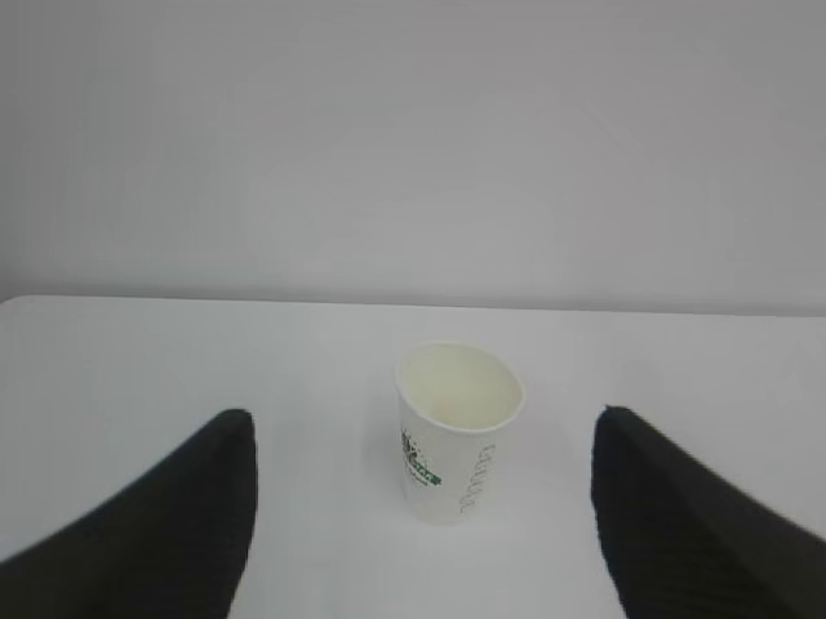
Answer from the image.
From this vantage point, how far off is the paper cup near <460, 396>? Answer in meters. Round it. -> 0.48 meters
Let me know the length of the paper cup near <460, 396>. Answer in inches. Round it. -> 5 inches
